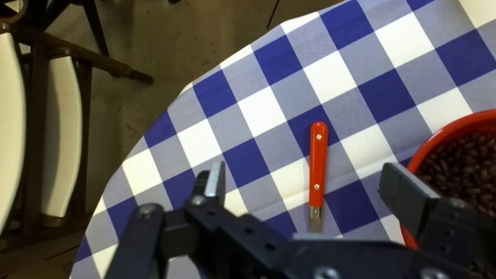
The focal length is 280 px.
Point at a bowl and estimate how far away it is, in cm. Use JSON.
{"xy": [477, 122], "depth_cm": 22.8}
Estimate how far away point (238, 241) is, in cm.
8.6
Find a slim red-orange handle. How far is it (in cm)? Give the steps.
Position in the image: (319, 128)
Edge pixels: (316, 206), (319, 121)
Span in the image = sqrt((319 - 316)**2 + (206 - 121)**2) = 85 px
True span ~ 8.7 cm
Depth = focal length * true span / span in the image = 280 * 8.7 / 85 = 28.7 cm
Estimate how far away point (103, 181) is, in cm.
119.8
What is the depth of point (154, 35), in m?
1.175
